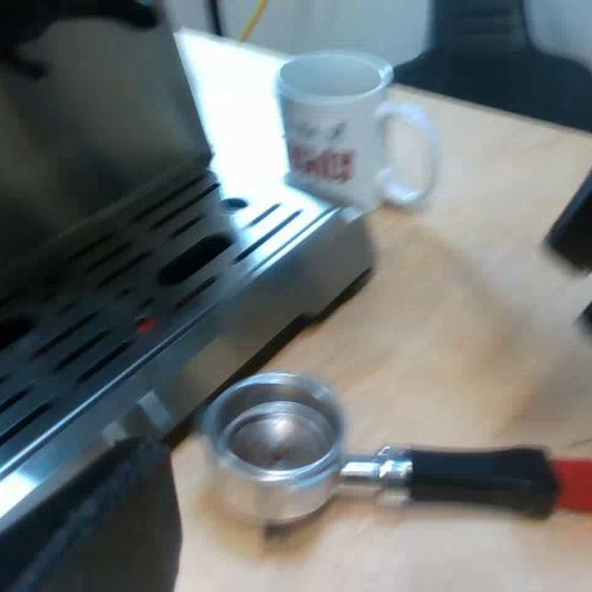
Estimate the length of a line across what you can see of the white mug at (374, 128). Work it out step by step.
True span: about 10.2 cm
Opposite edges: (285, 136), (431, 124)
Apparent span = sqrt((431 - 285)^2 + (136 - 124)^2) = 146 px
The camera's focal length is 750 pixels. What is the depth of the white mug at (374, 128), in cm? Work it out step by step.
Depth = focal length * true span / apparent span = 750 * 10.2 / 146 = 52.4 cm
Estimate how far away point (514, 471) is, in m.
0.343
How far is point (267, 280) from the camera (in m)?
0.408
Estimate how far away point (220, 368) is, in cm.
38.4
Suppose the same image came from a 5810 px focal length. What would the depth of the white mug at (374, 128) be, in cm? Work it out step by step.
Depth = focal length * true span / apparent span = 5810 * 10.2 / 146 = 405.9 cm
